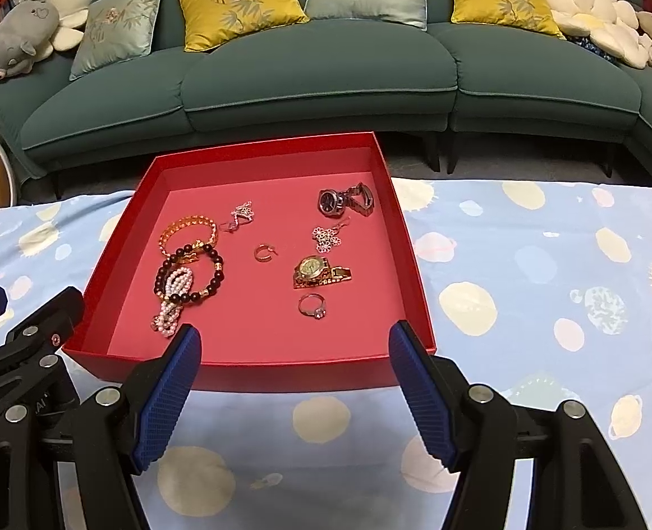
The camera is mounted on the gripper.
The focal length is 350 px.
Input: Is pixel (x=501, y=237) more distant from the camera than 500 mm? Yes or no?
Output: No.
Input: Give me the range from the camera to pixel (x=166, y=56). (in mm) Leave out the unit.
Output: 874
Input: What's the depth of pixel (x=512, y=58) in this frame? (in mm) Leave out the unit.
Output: 686
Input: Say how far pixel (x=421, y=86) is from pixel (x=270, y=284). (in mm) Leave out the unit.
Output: 681
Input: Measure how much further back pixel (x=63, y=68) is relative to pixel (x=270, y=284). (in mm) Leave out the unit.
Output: 653
